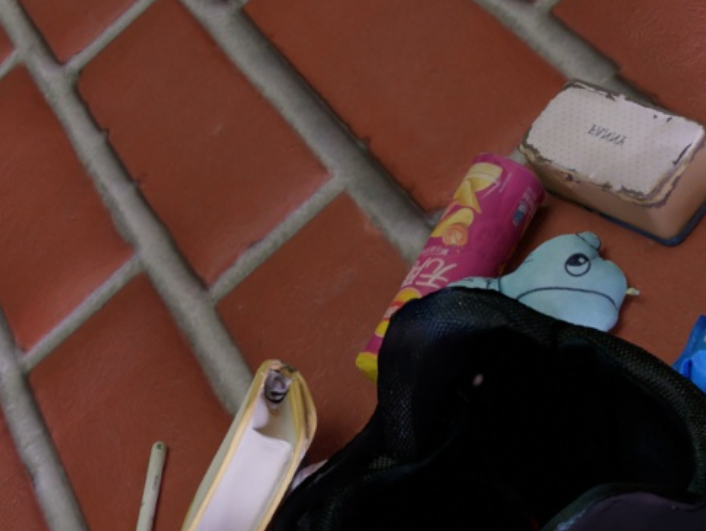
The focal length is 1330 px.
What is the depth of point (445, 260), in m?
1.075
